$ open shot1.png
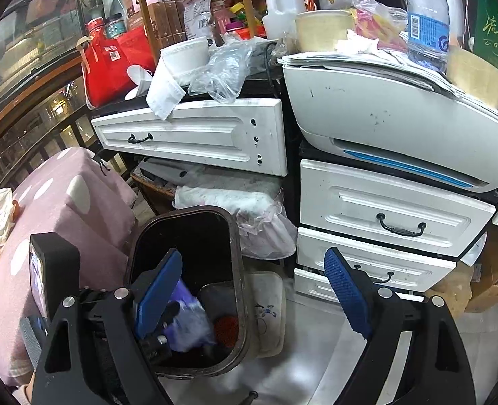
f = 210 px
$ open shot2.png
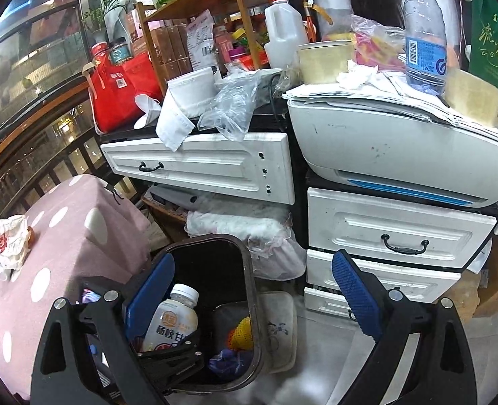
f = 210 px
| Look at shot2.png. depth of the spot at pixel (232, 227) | 51.3 cm. |
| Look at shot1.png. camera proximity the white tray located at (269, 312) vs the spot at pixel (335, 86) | The spot at pixel (335, 86). |
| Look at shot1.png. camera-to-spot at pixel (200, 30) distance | 40.8 cm. |
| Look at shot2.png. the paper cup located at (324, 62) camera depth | 24.3 cm. |
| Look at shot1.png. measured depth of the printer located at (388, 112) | 18.4 cm. |
